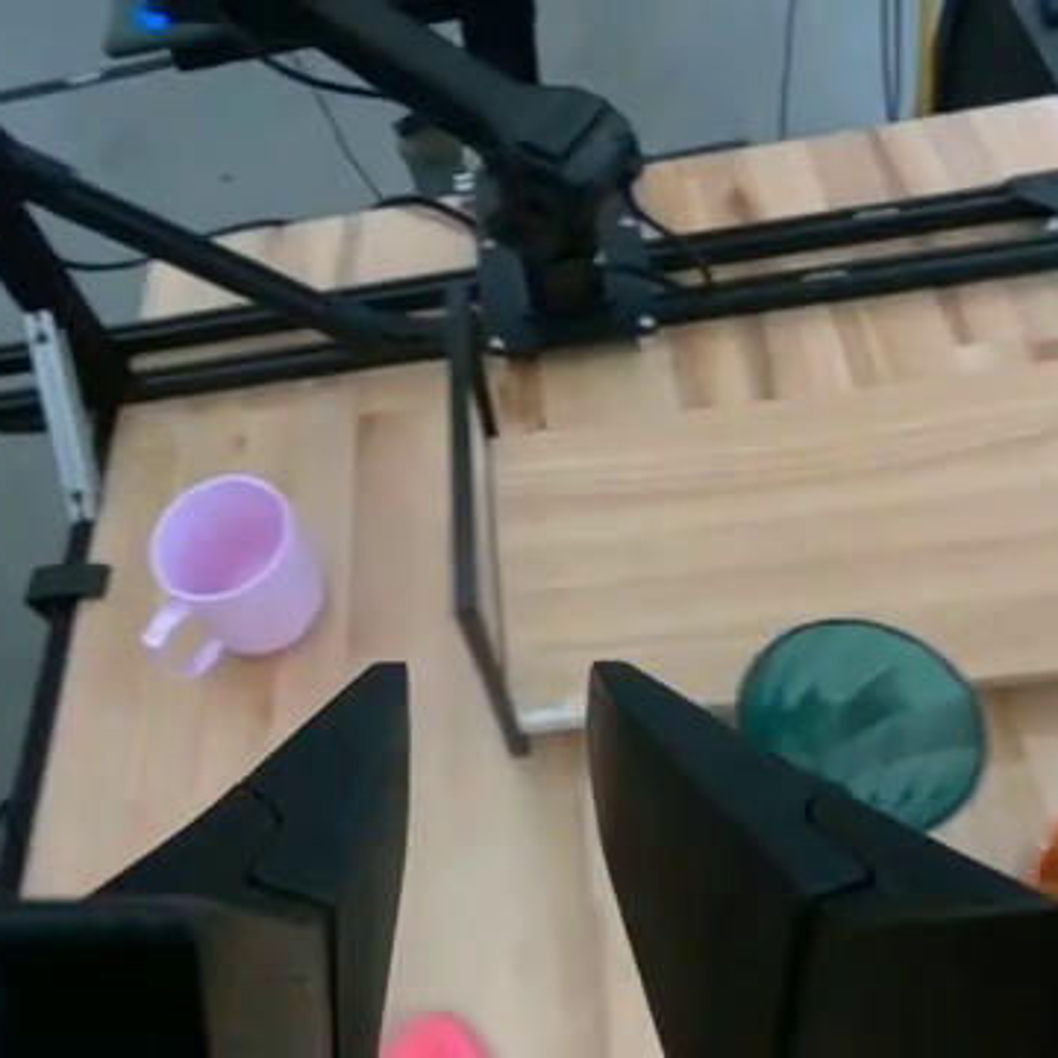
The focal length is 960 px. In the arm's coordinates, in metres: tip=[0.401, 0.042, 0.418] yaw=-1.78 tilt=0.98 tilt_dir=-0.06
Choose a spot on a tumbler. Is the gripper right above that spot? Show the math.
Tumbler: pixel (862, 715)
Where the gripper would land: below the image
Gap right in the image: about 0.119 m
Gap up in the image: about 0.131 m
Image right, in the arm's axes = (cos(yaw), sin(yaw)) = (cos(-1.78), sin(-1.78)) = (-0.208, -0.978)
Image up, in the arm's axes = (-sin(yaw), cos(yaw)) = (0.978, -0.208)
Move = gap right * image right + gap up * image up = 0.119 * (-0.208, -0.978) + 0.131 * (0.978, -0.208) = (0.103, -0.144) m
Goal = tip + move = (0.401, 0.042) + (0.103, -0.144) = (0.504, -0.102) m
Length of the move = sqrt(0.103^2 + (-0.144)^2) = 0.177 m
Lined up (within 0.02 m)? 0.177 >= 0.02, so no
